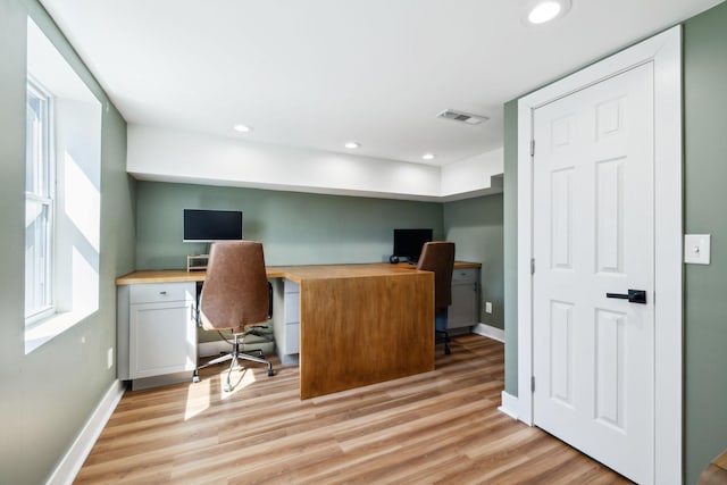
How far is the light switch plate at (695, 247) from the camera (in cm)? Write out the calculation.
Edge pixels: (697, 233), (697, 264)
Physical span ≈ 13.4 cm
Apparent span = 264 − 233 = 31 px
Focal length ≈ 310 px
Distance = focal length × physical span ÷ apparent span = 310 × 13.4 ÷ 31 = 134.0 cm
